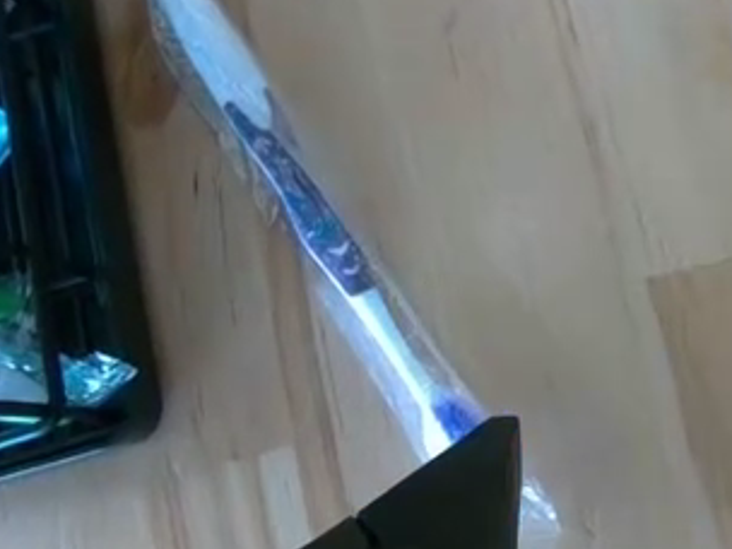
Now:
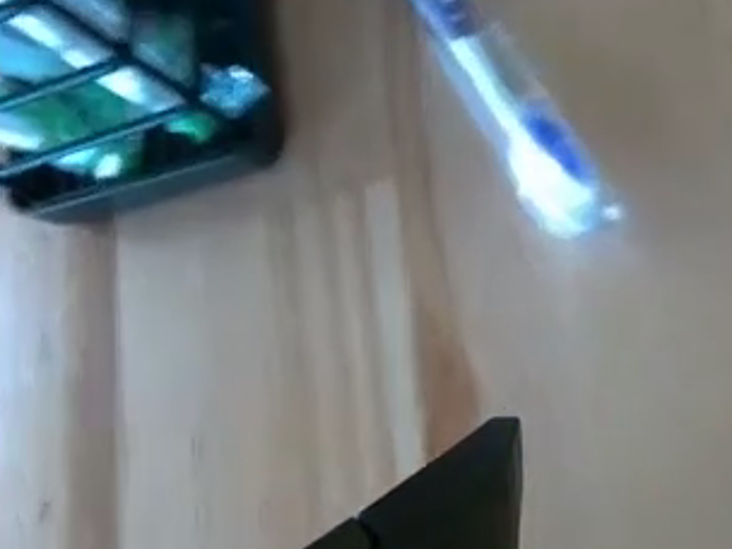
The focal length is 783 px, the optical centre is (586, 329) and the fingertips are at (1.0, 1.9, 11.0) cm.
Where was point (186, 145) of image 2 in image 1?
[46, 436]
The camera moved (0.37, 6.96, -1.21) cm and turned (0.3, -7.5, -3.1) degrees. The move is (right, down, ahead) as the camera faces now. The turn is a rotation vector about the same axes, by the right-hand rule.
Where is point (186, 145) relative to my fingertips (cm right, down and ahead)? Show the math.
Match in image 1: (46, 436)
Lens distortion: small
Without the rotation = (46, 436) rotated by (-0.3, 7.5, 3.1) degrees = (181, 407)
Shift in y = 407 - 145 = 262 px
Pixels from centre = 407 - 329 = 78 px
Depth = (focal length * move down - pixels from centre * move ahead) / shift = (783 * 6.96 - 78 * (-1.21)) / 262 = (5449.68 - (-94.38)) / 262 = 5544.06 / 262 = 21.2 cm
Right of the camera = (x - centre x) * depth / focal length = (186 - 586) * 21.2 / 783 = -10.8 cm
Down from the camera = (y - centre y) * depth / focal length = (145 - 329) * 21.2 / 783 = -5.0 cm
Offset = (right, down, depth) - fingertips = (-10.8, -5.0, 21.2) - (1.0, 1.9, 11.0) = (-11.8, -6.9, 10.2) cm
Between the fingers? no
